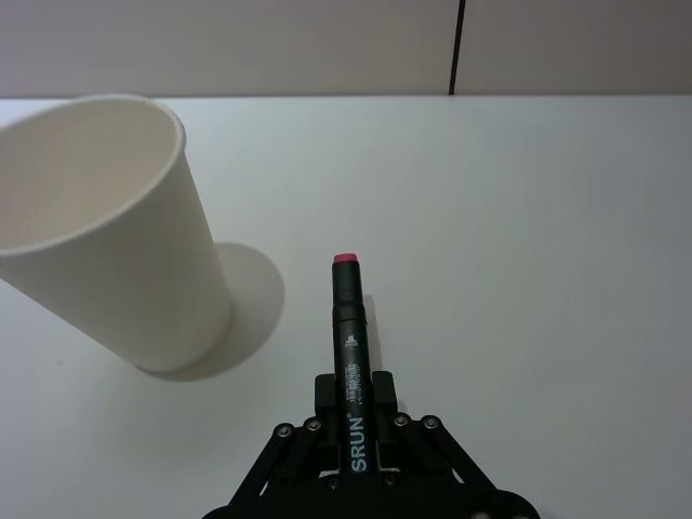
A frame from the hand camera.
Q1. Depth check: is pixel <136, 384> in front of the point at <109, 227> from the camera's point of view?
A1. no

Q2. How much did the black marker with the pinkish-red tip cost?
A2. Can't tell from the photo

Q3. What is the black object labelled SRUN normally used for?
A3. Writing or drawing

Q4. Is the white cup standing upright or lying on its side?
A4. The white cup is standing upright.

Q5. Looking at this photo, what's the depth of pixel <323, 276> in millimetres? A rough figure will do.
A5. 261 mm

